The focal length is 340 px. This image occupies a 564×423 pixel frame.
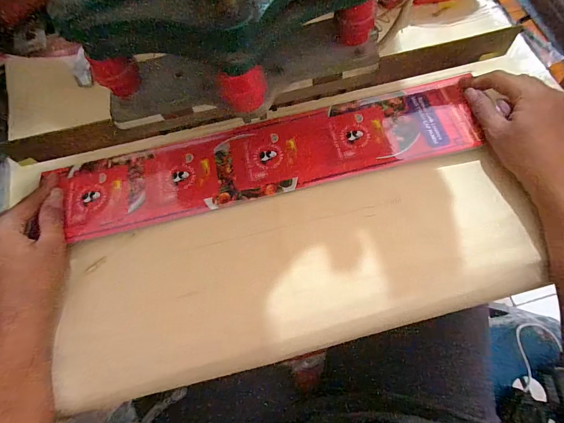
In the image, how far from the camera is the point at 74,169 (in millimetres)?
424

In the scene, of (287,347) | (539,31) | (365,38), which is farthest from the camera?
(539,31)

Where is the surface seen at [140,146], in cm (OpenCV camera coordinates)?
(-17.9, -8.3, 43.2)

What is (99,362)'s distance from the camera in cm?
37.4

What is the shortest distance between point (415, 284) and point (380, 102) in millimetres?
222

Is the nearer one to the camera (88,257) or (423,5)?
(88,257)

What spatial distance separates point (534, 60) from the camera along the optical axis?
0.414 m

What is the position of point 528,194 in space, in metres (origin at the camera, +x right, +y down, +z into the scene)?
(0.257, -0.018, 0.350)

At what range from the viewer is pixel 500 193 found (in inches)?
14.64

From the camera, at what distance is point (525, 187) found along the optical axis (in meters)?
0.350

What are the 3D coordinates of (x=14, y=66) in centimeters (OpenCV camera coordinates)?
(-35.3, -19.2, 44.4)

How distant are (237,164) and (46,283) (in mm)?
234

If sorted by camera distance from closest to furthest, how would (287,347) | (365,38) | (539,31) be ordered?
1. (365,38)
2. (287,347)
3. (539,31)

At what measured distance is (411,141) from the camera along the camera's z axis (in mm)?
392

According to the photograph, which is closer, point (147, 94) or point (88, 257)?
point (147, 94)

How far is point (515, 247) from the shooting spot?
0.361 m

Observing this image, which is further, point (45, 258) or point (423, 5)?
point (423, 5)

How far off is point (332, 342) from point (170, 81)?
0.297 m

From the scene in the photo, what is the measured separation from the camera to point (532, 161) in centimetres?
33.8

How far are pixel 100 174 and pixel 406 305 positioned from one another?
385mm

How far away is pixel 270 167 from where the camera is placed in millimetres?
399

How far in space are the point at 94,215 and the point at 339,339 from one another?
0.303 meters

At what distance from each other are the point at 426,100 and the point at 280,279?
28.3 cm
